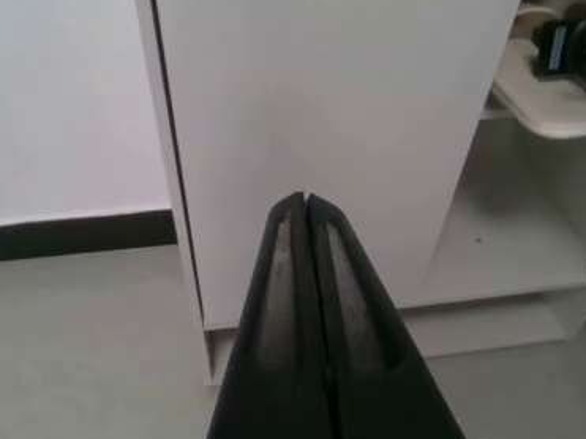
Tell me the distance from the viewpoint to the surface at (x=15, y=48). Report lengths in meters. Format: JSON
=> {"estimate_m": 0.448}
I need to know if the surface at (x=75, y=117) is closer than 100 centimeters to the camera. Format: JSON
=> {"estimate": true}
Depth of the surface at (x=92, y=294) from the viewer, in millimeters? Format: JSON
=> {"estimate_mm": 581}
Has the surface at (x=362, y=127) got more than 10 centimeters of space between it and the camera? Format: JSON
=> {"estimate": true}
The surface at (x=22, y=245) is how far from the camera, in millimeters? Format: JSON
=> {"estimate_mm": 581}
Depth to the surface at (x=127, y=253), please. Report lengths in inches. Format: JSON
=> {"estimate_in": 24.3}
